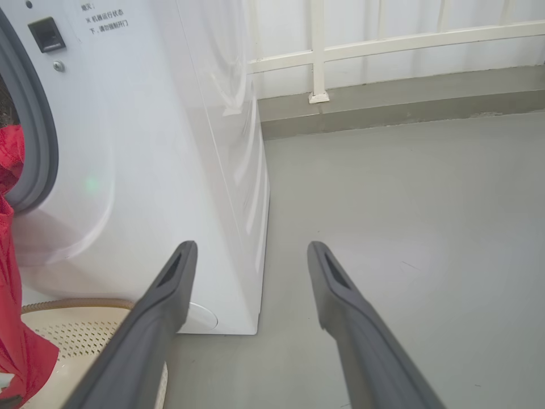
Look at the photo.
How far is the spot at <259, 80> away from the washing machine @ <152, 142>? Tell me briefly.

Looks like 90.9 cm.

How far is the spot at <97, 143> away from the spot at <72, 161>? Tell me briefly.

Looks like 4.2 cm.

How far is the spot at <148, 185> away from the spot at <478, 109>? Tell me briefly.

Looks like 104.3 cm.

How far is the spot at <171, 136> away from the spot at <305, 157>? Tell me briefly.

Looks like 70.4 cm.

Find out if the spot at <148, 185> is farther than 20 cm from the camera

Yes

